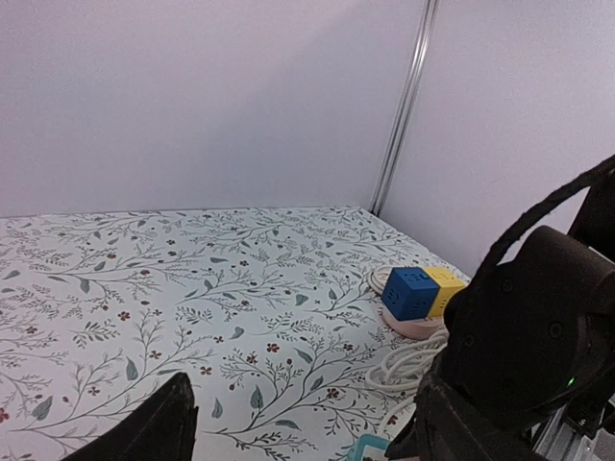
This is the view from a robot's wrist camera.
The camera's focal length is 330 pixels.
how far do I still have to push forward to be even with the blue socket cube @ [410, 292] 0.294 metres
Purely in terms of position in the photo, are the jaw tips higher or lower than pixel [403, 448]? higher
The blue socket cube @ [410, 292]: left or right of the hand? right
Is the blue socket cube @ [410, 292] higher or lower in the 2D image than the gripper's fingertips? higher
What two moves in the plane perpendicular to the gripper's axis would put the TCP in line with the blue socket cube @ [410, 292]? right 0.147 metres, down 0.181 metres
